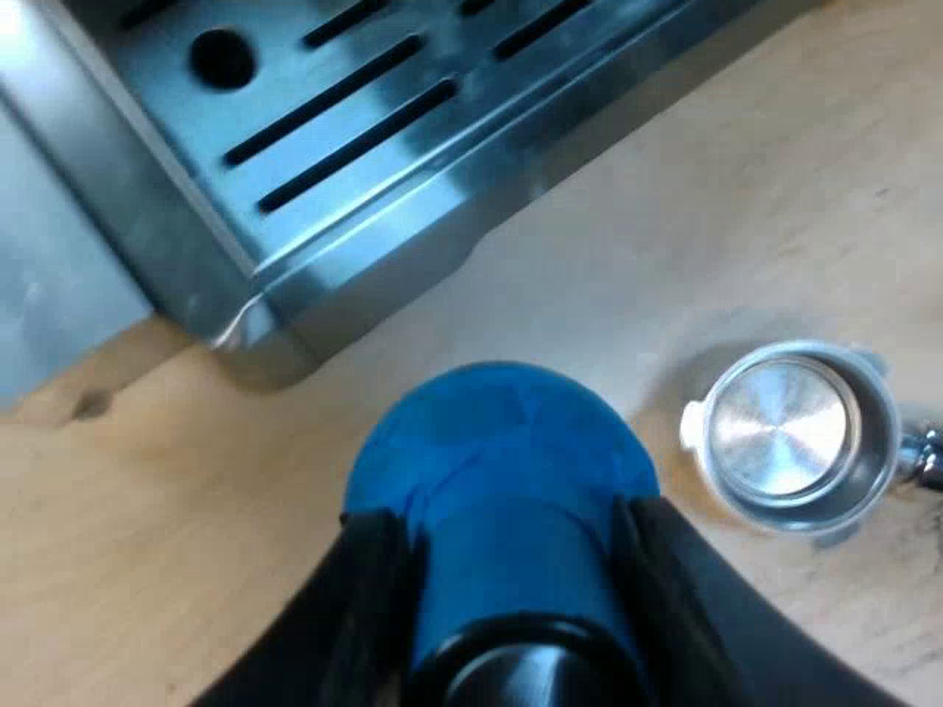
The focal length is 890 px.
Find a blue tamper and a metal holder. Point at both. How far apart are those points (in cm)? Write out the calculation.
Blue tamper: at (501, 472), depth ≈ 12.0 cm
Metal holder: at (796, 436), depth ≈ 28.5 cm
Gap across the image ≈ 9.7 cm
Depth gap = 28.5 − 12.0 = 16.5 cm
Total distance = √(gap across the image² + depth gap²) = √(9.7² + 16.5²) = 19.1 cm
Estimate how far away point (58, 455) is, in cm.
28.4
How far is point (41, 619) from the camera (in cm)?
27.8
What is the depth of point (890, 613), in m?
0.30
